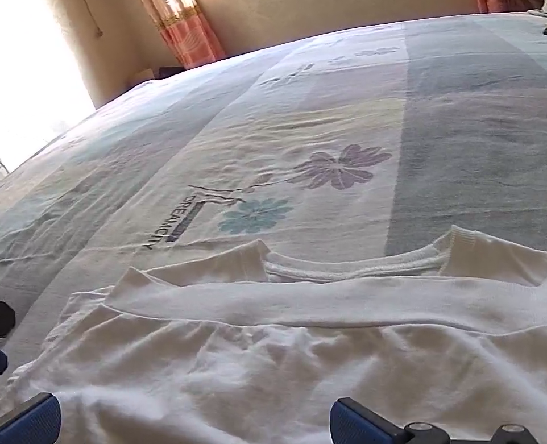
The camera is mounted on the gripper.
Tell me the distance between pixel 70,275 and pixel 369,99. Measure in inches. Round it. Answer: Approximately 19 inches.
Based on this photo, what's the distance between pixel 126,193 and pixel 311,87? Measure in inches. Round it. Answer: Straight line: 15 inches.
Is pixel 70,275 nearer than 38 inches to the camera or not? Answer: Yes
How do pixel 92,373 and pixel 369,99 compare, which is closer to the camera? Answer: Pixel 92,373 sits closer.
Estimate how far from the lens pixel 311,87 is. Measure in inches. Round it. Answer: Pixel 311,87 sits about 29 inches away.
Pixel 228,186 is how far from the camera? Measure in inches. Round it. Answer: It's about 19 inches away.
